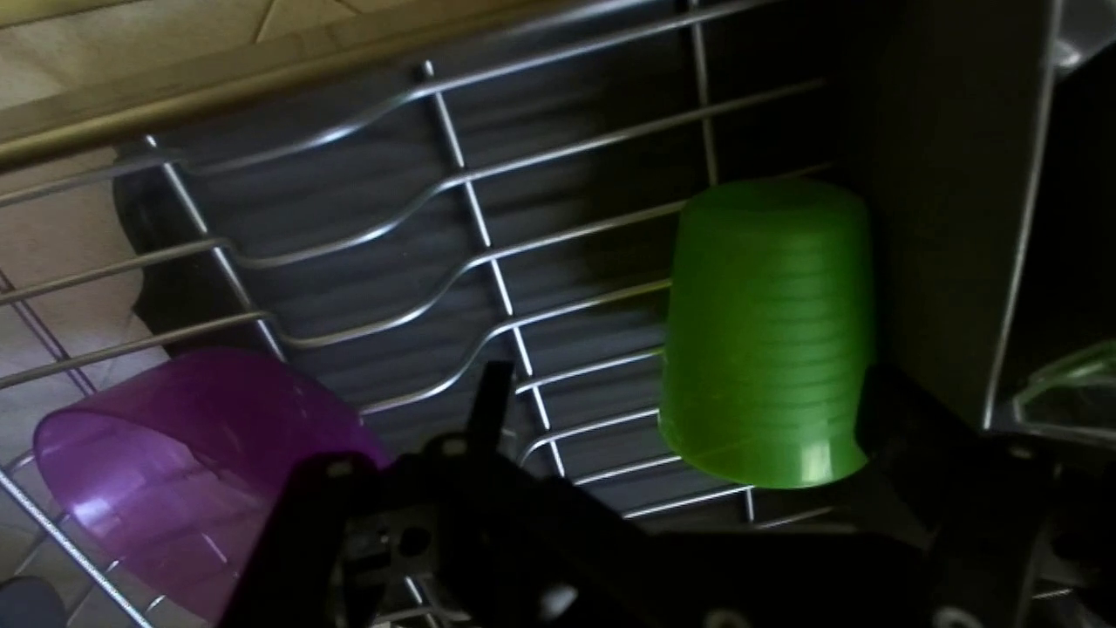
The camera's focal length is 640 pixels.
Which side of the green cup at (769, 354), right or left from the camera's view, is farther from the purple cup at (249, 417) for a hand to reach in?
right
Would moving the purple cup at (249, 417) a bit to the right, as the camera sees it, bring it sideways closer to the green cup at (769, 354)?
yes
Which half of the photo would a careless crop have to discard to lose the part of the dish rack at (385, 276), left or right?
left
